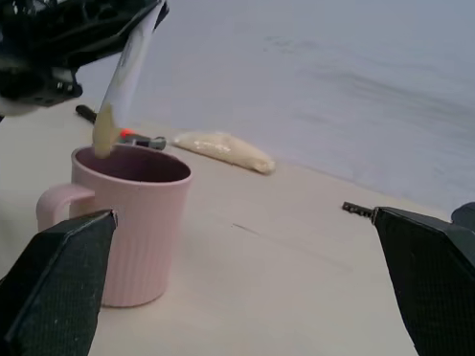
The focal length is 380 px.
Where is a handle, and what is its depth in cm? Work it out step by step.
Position in the image: (61, 195)
Edge pixels: (37, 217), (80, 186)
Size in the image = sqrt((80 - 37)^2 + (217 - 186)^2) = 53 px
Physical size: about 2.8 cm
Depth = focal length * physical size / size in the image = 380 * 2.8 / 53 = 20.1 cm
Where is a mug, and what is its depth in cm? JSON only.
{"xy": [144, 253], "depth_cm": 24.1}
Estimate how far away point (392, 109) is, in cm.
70.5
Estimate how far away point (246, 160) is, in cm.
65.4
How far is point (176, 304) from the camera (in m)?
0.271
